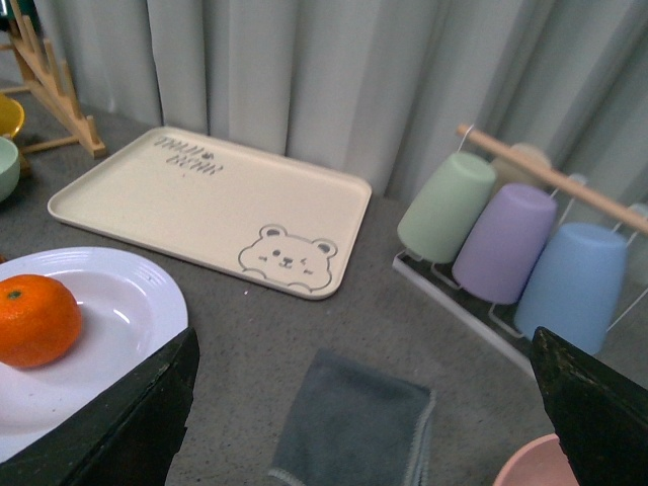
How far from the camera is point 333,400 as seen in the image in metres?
0.360

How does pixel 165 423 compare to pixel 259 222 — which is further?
pixel 259 222

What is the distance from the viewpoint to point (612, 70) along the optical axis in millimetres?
488

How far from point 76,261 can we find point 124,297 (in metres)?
0.063

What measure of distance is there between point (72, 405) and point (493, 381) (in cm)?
39.1

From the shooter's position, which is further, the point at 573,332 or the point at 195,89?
the point at 195,89

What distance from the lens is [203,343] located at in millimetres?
399

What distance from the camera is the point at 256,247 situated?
50.9 centimetres

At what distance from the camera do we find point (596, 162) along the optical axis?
55.7cm

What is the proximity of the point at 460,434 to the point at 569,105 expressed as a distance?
0.423 metres

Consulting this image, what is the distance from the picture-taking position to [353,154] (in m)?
0.626

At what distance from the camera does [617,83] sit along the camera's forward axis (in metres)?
0.515

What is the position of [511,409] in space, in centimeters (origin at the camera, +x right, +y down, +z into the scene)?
(18.3, 15.8, 39.0)

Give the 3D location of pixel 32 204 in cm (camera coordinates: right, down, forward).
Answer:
(-37.4, -5.6, 51.2)

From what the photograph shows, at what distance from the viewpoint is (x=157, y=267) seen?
16.67 inches

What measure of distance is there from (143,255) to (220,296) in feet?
0.375

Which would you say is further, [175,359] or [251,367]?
[251,367]

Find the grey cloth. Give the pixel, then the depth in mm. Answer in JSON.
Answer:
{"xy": [349, 426], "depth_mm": 344}
